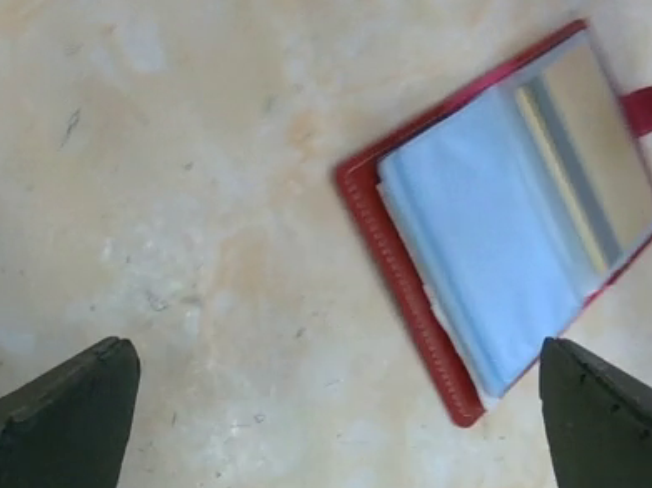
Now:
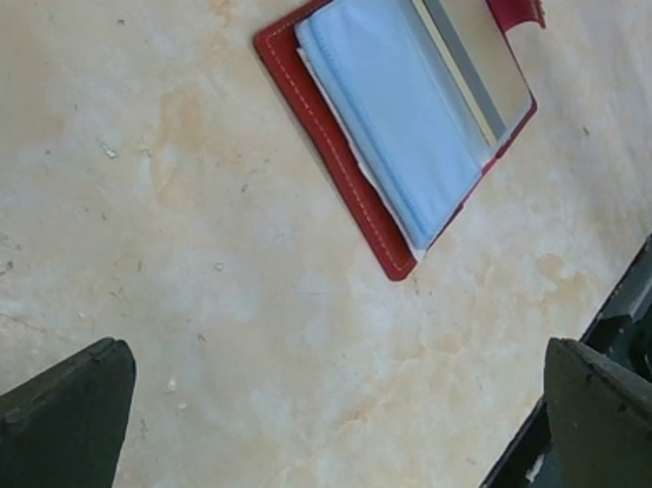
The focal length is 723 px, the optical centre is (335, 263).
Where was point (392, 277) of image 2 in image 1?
[458, 423]
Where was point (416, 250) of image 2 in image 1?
[486, 397]
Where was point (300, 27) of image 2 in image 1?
[385, 161]
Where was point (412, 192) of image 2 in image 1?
[490, 333]
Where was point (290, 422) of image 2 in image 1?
out of view
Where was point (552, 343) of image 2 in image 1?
on the gripper
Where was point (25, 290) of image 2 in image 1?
hidden
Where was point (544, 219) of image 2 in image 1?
out of view
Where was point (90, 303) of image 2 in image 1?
hidden
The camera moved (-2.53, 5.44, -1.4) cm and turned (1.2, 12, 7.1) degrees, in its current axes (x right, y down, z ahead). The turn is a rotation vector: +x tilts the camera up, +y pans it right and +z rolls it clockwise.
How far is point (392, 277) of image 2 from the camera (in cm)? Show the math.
In image 1: (458, 423)
Lens distortion: small
Without the rotation = (458, 423) rotated by (-1.2, -12, -7.1) degrees = (325, 429)
Disparity in y = 429 - 277 = 152 px
Pixels from centre = 429 - 263 = 166 px
Depth = (focal length · move down - pixels from centre · move ahead) / disparity = (723 · 5.44 - 166 · (-1.4)) / 152 = (3933.12 - (-232.4)) / 152 = 4165.52 / 152 = 27.4 cm
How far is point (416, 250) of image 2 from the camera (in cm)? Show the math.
In image 1: (486, 397)
Lens distortion: small
Without the rotation = (486, 397) rotated by (-1.2, -12, -7.1) degrees = (349, 399)
Disparity in y = 399 - 250 = 149 px
Pixels from centre = 399 - 263 = 136 px
Depth = (focal length · move down - pixels from centre · move ahead) / disparity = (723 · 5.44 - 136 · (-1.4)) / 149 = (3933.12 - (-190.4)) / 149 = 4123.52 / 149 = 27.7 cm
